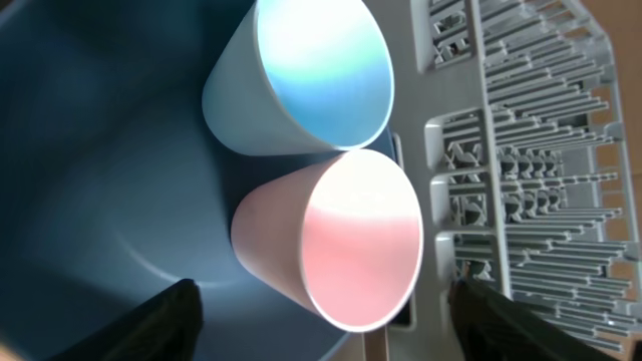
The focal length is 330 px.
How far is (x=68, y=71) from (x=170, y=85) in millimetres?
48

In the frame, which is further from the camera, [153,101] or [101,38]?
[153,101]

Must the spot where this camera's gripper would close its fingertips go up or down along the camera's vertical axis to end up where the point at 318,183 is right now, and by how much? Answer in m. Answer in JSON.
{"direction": "up", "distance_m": 0.033}

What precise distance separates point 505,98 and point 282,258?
1.209 feet

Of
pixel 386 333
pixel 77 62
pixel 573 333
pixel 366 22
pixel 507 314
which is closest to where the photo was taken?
pixel 507 314

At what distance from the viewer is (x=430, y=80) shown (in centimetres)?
22.8

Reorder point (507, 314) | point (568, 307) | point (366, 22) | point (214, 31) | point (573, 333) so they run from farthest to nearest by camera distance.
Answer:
point (568, 307) → point (573, 333) → point (214, 31) → point (366, 22) → point (507, 314)

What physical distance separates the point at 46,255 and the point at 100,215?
25 mm

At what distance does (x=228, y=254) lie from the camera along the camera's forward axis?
0.186 m

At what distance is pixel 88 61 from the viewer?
5.36 inches

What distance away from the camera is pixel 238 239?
175 millimetres

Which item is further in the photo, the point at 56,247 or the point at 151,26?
the point at 151,26

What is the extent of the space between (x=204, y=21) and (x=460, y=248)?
21.4 cm

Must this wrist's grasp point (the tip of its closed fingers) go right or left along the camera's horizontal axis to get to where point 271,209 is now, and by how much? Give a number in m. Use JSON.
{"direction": "left", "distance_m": 0.022}

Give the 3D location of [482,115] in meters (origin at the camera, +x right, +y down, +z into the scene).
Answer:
(0.100, -0.041, 0.206)

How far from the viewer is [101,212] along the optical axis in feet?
0.488

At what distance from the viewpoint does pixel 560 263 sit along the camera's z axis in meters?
0.414

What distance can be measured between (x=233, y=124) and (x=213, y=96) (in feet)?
0.068

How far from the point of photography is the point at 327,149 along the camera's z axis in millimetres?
139

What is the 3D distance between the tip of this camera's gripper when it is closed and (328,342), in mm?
91

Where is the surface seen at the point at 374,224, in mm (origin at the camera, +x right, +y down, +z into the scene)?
(26, 22, 169)

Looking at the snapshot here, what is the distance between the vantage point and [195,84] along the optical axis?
0.181 m

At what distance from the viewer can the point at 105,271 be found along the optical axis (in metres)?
0.146

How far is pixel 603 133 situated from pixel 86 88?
66.9cm

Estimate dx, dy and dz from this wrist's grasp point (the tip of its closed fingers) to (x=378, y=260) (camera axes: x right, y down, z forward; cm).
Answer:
(2.8, 0.5, 6.5)

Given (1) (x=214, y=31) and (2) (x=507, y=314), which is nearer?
(2) (x=507, y=314)

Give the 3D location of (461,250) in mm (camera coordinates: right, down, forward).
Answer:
(96, 48, 225)
